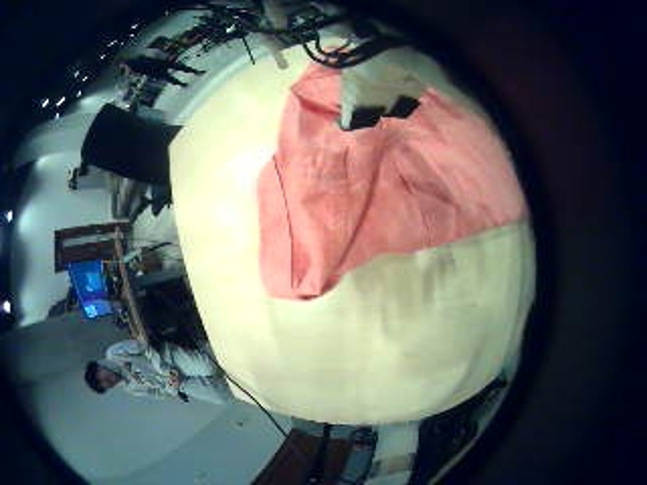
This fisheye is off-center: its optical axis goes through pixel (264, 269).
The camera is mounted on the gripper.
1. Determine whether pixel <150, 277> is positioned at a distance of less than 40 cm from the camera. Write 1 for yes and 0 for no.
0
